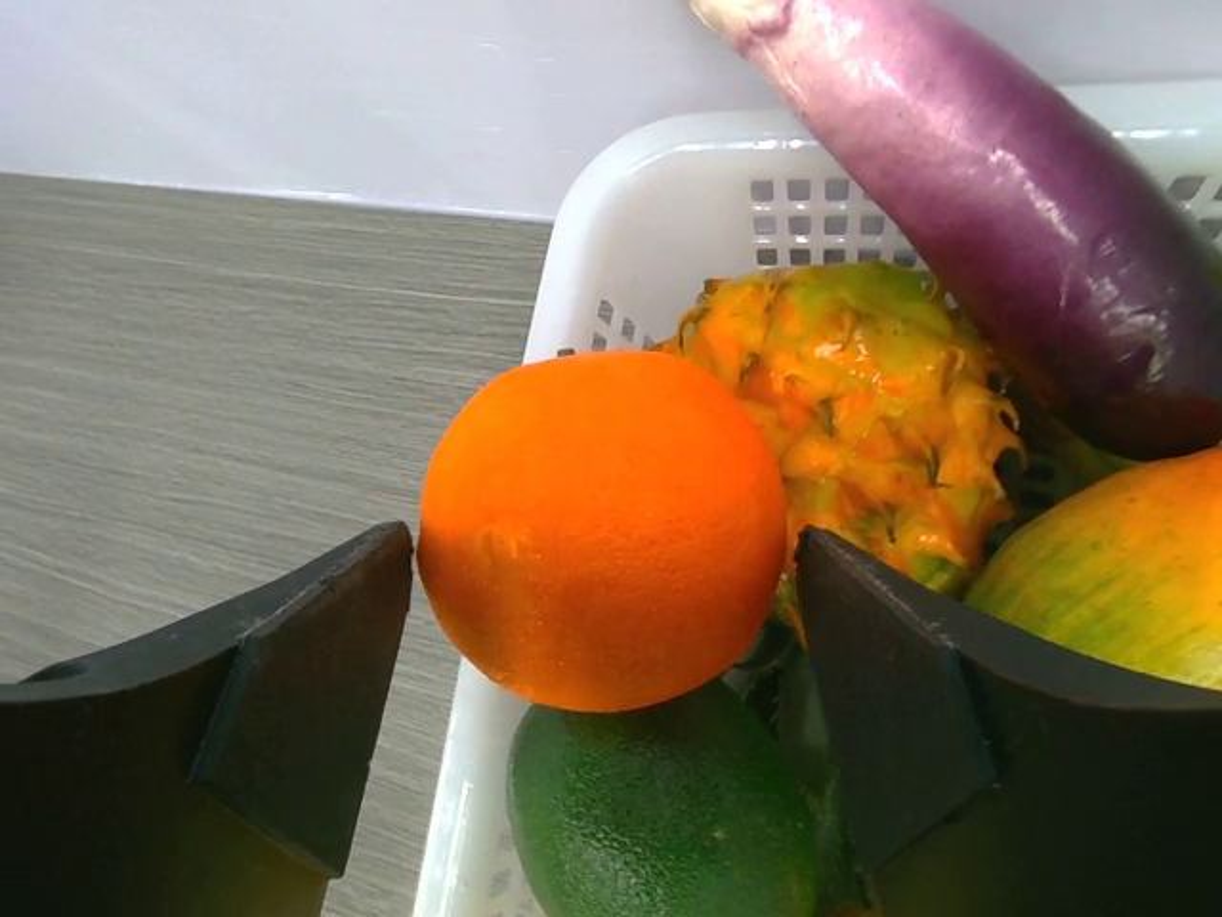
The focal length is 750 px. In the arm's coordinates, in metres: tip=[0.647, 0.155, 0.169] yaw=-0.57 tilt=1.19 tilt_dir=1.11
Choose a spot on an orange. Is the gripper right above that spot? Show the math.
Orange: pixel (602, 526)
Going straight down, the gripper lands at: (600, 547)
Error right in the picture ≈ 0.007 m
Error up in the picture ≈ -0.002 m
Picture right, in the arm's axes = (cos(yaw), sin(yaw)) = (cos(-0.57), sin(-0.57)) = (0.842, -0.540)
Picture up, in the arm's axes = (-sin(yaw), cos(yaw)) = (0.540, 0.842)
Move = error right × picture right + error up × picture up = 0.007 × (0.842, -0.540) + (-0.002) × (0.540, 0.842) = (0.005, -0.005) m
Target = tip + move = (0.647, 0.155) + (0.005, -0.005) = (0.652, 0.150) m
Distance to move = √(0.005² + (-0.005)²) = 0.007 m
Lined up (within 0.02 m)? 0.007 < 0.02, so yes
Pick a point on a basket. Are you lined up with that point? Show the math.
Basket: pixel (573, 249)
Going straight down, the gripper lands at: (600, 547)
Error right in the picture ≈ -0.018 m
Error up in the picture ≈ 0.089 m
Picture right, in the arm's axes = (cos(yaw), sin(yaw)) = (cos(-0.57), sin(-0.57)) = (0.842, -0.540)
Picture up, in the arm's axes = (-sin(yaw), cos(yaw)) = (0.540, 0.842)
Move = error right × picture right + error up × picture up = -0.018 × (0.842, -0.540) + 0.089 × (0.540, 0.842) = (0.033, 0.085) m
Target = tip + move = (0.647, 0.155) + (0.033, 0.085) = (0.680, 0.240) m
Distance to move = √(0.033² + 0.085²) = 0.091 m
Lined up (within 0.02 m)? 0.091 ≥ 0.02, so no
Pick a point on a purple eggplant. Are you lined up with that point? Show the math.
Purple eggplant: pixel (974, 172)
Going straight down, the gripper lands at: (600, 547)
Error right in the picture ≈ 0.079 m
Error up in the picture ≈ 0.075 m
Picture right, in the arm's axes = (cos(yaw), sin(yaw)) = (cos(-0.57), sin(-0.57)) = (0.842, -0.540)
Picture up, in the arm's axes = (-sin(yaw), cos(yaw)) = (0.540, 0.842)
Move = error right × picture right + error up × picture up = 0.079 × (0.842, -0.540) + 0.075 × (0.540, 0.842) = (0.107, 0.020) m
Target = tip + move = (0.647, 0.155) + (0.107, 0.020) = (0.754, 0.175) m
Distance to move = √(0.107² + 0.020²) = 0.109 m
Lined up (within 0.02 m)? 0.109 ≥ 0.02, so no
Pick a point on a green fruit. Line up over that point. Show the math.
Green fruit: pixel (659, 812)
Going straight down, the gripper lands at: (600, 547)
Error right in the picture ≈ 0.007 m
Error up in the picture ≈ -0.051 m
Picture right, in the arm's axes = (cos(yaw), sin(yaw)) = (cos(-0.57), sin(-0.57)) = (0.842, -0.540)
Picture up, in the arm's axes = (-sin(yaw), cos(yaw)) = (0.540, 0.842)
Move = error right × picture right + error up × picture up = 0.007 × (0.842, -0.540) + (-0.051) × (0.540, 0.842) = (-0.022, -0.047) m
Target = tip + move = (0.647, 0.155) + (-0.022, -0.047) = (0.625, 0.108) m
Distance to move = √((-0.022)² + (-0.047)²) = 0.052 m
Lined up already (within 0.02 m)? 0.052 ≥ 0.02, so no
